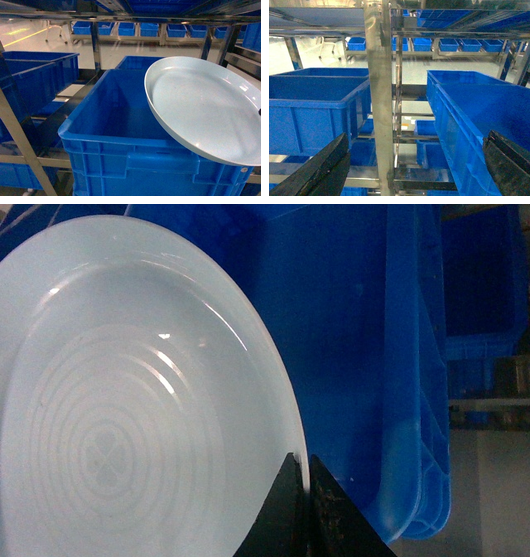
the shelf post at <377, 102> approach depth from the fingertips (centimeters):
18
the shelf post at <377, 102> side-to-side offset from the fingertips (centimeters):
left 5
